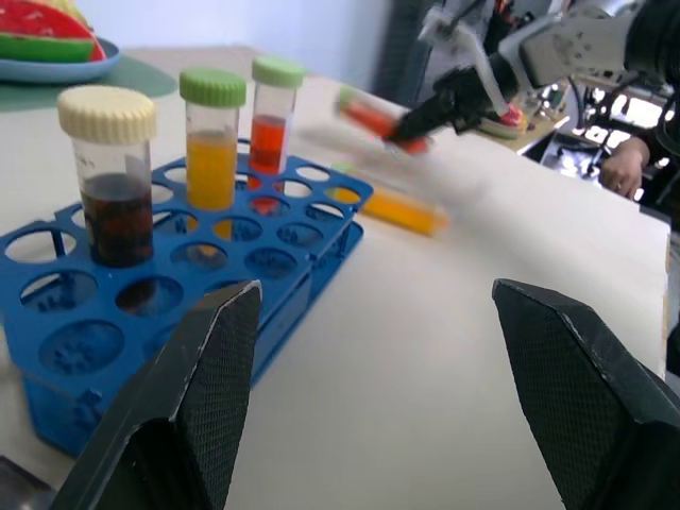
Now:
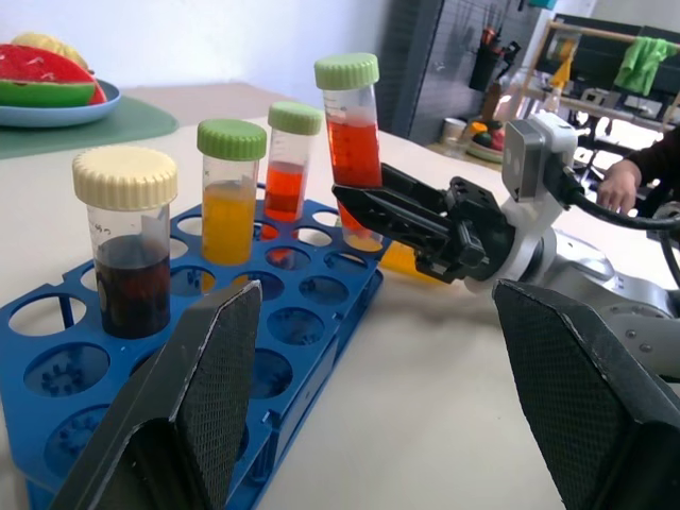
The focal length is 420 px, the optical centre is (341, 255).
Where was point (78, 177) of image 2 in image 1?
[62, 110]
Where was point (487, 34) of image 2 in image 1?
[500, 3]
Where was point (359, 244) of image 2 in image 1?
[338, 197]
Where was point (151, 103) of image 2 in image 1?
[151, 64]
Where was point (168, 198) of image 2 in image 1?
[147, 134]
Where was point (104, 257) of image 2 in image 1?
[90, 189]
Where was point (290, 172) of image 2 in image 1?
[273, 126]
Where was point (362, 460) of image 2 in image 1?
[328, 389]
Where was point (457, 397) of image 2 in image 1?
[424, 342]
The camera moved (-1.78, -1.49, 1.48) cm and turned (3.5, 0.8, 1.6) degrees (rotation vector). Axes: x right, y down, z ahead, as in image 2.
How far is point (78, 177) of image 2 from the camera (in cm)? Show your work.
Same point in image 1: (62, 110)
Lens distortion: small
With the camera's turn undone = (62, 110) rotated by (-3.5, -0.8, -1.6) degrees = (55, 145)
Shift in y = 145 - 177 = -32 px
Pixels from centre = 145 - 255 = -110 px
Depth = (focal length * move down - pixels from centre * move ahead) / shift = (420 * (-1.49) - (-110) * 1.48) / (-32) = (-625.8 - (-162.8)) / (-32) = -463 / (-32) = 14.5 cm
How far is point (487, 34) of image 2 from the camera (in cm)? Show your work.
Same point in image 1: (500, 3)
Lens distortion: small
With the camera's turn undone = (500, 3) rotated by (-3.5, -0.8, -1.6) degrees = (482, 34)
Shift in x = 482 - 487 = -5 px, too small to triangulate
Depth: about 147.5 cm
